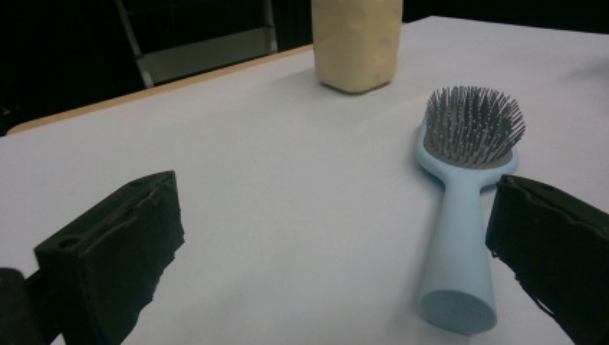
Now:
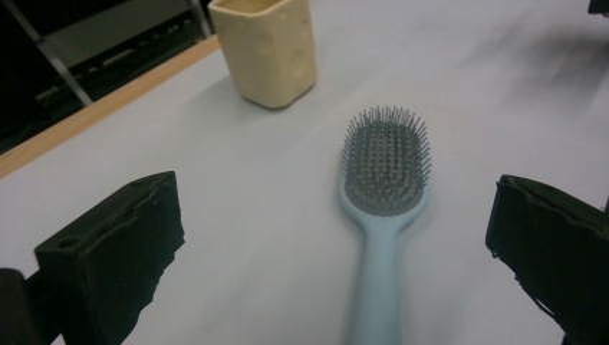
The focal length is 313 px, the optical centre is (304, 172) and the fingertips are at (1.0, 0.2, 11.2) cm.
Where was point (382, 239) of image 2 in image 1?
[464, 188]
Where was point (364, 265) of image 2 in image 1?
[440, 216]
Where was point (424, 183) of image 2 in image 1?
[514, 146]
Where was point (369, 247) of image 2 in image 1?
[448, 197]
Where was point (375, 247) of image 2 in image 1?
[455, 196]
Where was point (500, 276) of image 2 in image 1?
out of view
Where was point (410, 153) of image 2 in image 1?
[498, 119]
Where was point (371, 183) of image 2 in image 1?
[453, 138]
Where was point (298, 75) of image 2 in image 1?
[379, 62]
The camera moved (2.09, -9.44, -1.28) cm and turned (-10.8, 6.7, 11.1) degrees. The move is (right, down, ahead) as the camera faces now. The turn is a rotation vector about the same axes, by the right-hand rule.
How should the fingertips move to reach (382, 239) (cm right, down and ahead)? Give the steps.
In image 1: (464, 188)
Lens distortion: small
Without the rotation = (464, 188) rotated by (10.8, -6.7, -11.1) degrees = (417, 103)
Shift in y = 103 − 239 = -136 px
Pixels from centre = 103 − 172 = -69 px
Depth = (focal length × move down − pixels from centre × move ahead) ÷ shift = (313 × (-9.44) − (-69) × (-1.28)) ÷ (-136) = (-2954.72 − 88.32) ÷ (-136) = -3043.04 ÷ (-136) = 22.4 cm
Right of the camera = (x − centre x) × depth ÷ focal length = (382 − 304) × 22.4 ÷ 313 = 5.6 cm
Down from the camera = (y − centre y) × depth ÷ focal length = (239 − 172) × 22.4 ÷ 313 = 4.8 cm
Offset = (right, down, depth) − fingertips = (5.6, 4.8, 22.4) − (1.0, 0.2, 11.2) = (4.6, 4.6, 11.2) cm
Would the fingertips close on that exact spot? no
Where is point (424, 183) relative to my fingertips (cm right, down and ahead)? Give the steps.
In image 1: (514, 146)
Lens distortion: small
Without the rotation = (514, 146) rotated by (10.8, -6.7, -11.1) degrees = (458, 53)
Shift in y = 53 − 183 = -130 px
Pixels from centre = 53 − 172 = -119 px
Depth = (focal length × move down − pixels from centre × move ahead) ÷ shift = (313 × (-9.44) − (-119) × (-1.28)) ÷ (-130) = (-2954.72 − 152.32) ÷ (-130) = -3107.04 ÷ (-130) = 23.9 cm
Right of the camera = (x − centre x) × depth ÷ focal length = (424 − 304) × 23.9 ÷ 313 = 9.2 cm
Down from the camera = (y − centre y) × depth ÷ focal length = (183 − 172) × 23.9 ÷ 313 = 0.8 cm
Offset = (right, down, depth) − fingertips = (9.2, 0.8, 23.9) − (1.0, 0.2, 11.2) = (8.2, 0.6, 12.7) cm
Would the fingertips close on that exact spot? no
